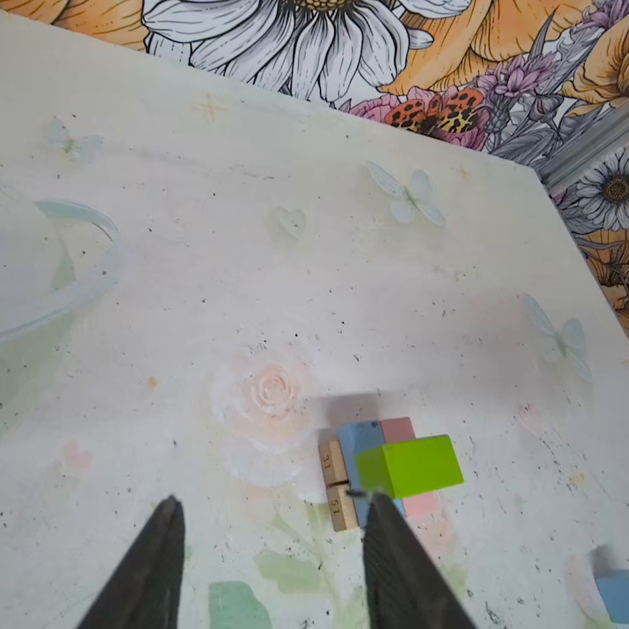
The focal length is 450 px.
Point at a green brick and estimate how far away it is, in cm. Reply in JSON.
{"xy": [411, 468], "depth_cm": 28.0}
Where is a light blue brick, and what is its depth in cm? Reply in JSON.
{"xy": [625, 588], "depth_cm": 36.6}
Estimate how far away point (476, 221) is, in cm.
58.3
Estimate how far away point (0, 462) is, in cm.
23.6
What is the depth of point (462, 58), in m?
0.553
